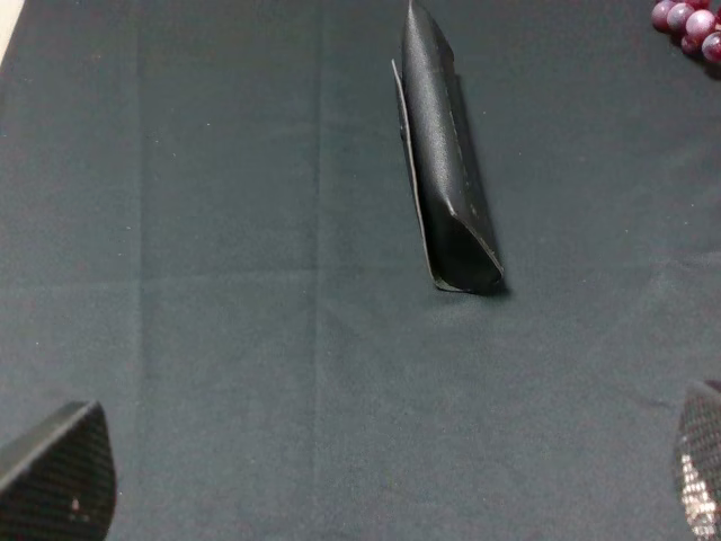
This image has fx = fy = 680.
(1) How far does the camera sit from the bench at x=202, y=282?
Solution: 40.3 centimetres
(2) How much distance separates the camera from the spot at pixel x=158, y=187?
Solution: 43.8 centimetres
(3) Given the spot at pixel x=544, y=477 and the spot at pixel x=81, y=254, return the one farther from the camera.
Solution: the spot at pixel x=81, y=254
